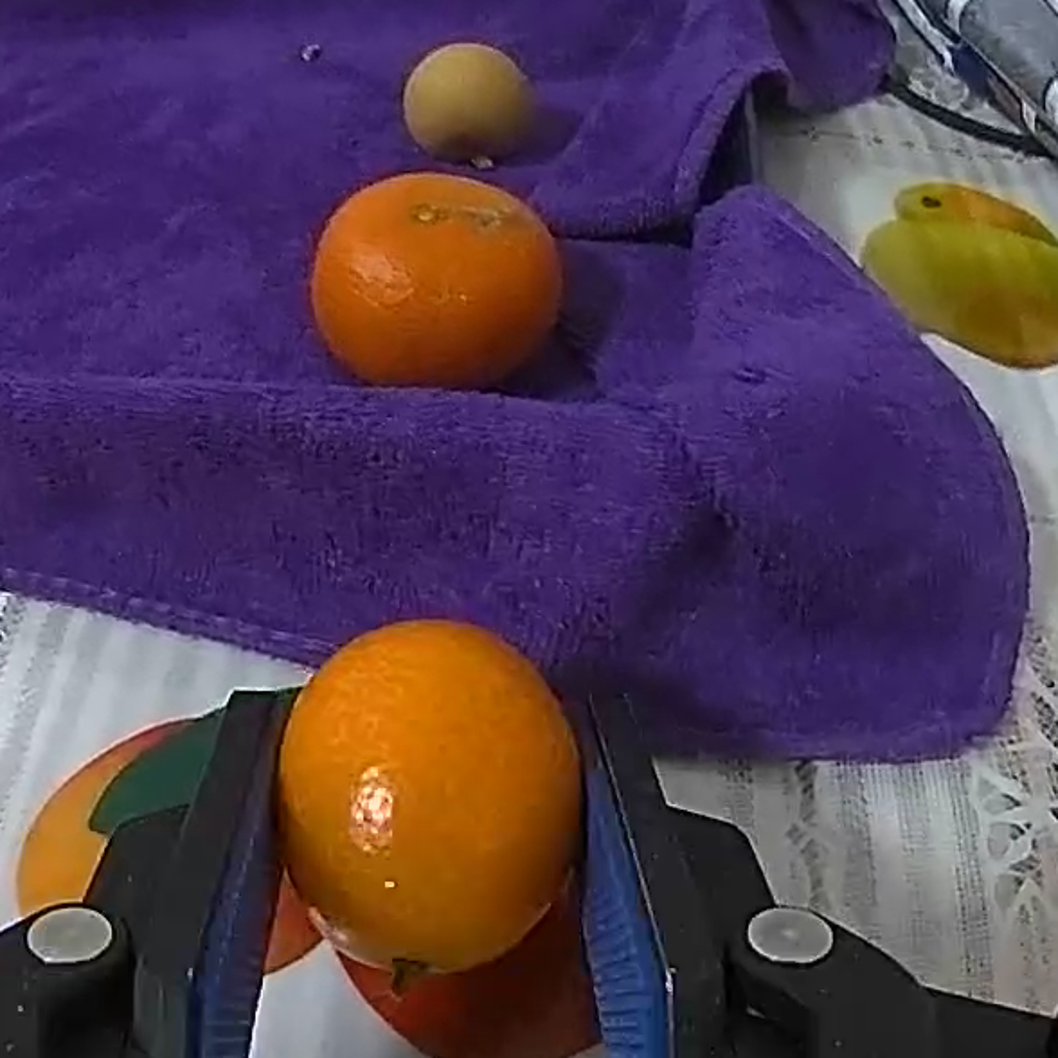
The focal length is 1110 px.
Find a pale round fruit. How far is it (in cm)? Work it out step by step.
Position in the image: (472, 108)
Edge pixels: (403, 101), (535, 101)
Span in the image = 535 - 403 = 132 px
Actual span ≈ 2.8 cm
Distance = focal length × actual span / span in the image = 1110 × 2.8 / 132 = 23.5 cm
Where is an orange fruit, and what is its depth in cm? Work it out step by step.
Position in the image: (430, 286)
Edge pixels: (312, 273), (562, 287)
Span in the image = √((562 - 312)² + (287 - 273)²) = 250 px
Actual span ≈ 4.1 cm
Distance = focal length × actual span / span in the image = 1110 × 4.1 / 250 = 18.2 cm
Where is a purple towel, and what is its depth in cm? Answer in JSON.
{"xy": [731, 376], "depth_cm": 13.5}
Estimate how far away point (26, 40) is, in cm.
31.4
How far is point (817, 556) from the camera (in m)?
0.133
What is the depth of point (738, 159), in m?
0.192
